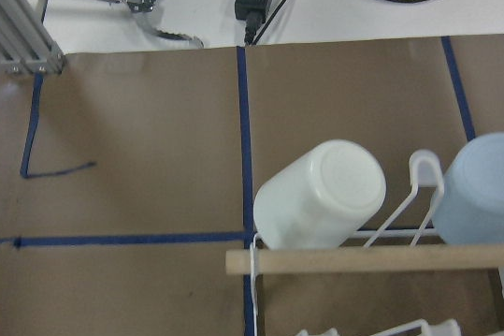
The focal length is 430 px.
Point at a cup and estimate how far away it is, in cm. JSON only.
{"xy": [314, 203], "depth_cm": 27.1}
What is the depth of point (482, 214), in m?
0.281
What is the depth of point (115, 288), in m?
0.417
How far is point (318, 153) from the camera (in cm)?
27.7
